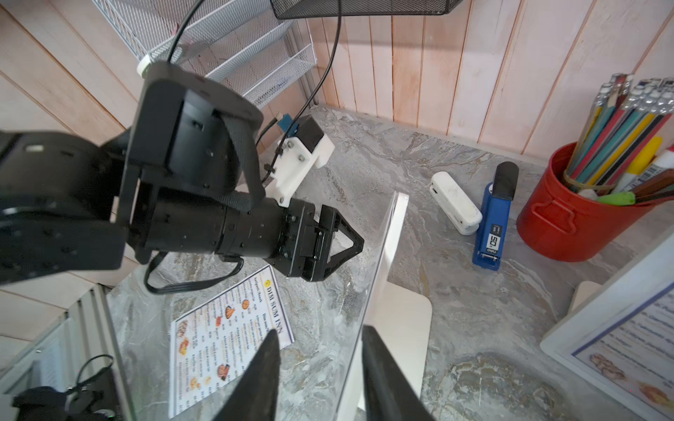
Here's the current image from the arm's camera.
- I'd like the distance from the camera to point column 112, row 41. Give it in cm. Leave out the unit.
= 42.0
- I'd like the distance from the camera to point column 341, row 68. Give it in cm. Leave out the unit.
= 62.7
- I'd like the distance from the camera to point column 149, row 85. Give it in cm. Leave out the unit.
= 12.5
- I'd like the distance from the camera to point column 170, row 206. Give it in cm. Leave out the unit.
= 15.6
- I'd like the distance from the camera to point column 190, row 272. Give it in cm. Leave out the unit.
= 49.4
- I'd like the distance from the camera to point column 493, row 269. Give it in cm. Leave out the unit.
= 33.3
